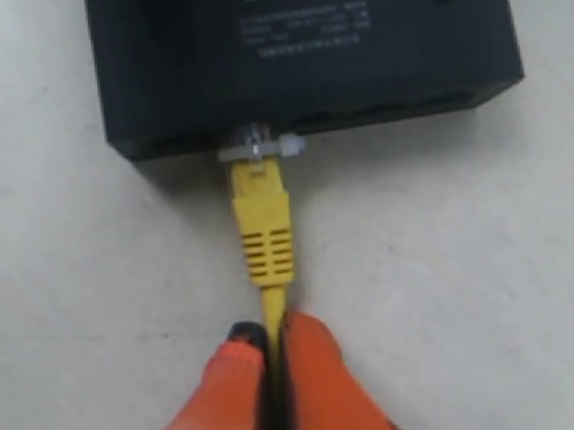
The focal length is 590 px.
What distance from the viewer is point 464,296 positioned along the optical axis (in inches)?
5.43

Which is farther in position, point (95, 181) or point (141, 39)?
point (95, 181)

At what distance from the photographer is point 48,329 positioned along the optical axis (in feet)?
0.411

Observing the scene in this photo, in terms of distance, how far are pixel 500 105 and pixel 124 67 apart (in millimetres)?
89

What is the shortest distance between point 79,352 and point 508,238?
100 mm

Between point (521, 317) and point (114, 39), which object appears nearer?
point (114, 39)

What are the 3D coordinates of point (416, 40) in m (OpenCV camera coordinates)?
(0.024, -0.033, 0.112)

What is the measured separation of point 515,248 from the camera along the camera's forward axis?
0.140 metres

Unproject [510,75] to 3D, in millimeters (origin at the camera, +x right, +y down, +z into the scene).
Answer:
(42, -26, 113)

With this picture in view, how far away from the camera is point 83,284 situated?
0.127 meters

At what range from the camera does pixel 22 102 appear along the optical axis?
12.9 cm

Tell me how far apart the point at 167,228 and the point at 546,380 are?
0.302 feet

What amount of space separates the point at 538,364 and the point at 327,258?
0.054 meters

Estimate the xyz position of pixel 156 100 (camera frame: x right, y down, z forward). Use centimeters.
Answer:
(-2.3, -2.1, 10.5)

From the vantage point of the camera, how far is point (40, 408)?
4.88 inches

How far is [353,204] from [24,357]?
79mm

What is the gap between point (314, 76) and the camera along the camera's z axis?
0.357ft

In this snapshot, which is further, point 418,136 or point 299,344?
point 418,136

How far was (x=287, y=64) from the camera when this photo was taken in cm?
10.8

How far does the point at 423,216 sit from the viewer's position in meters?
0.139

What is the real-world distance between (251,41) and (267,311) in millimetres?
51
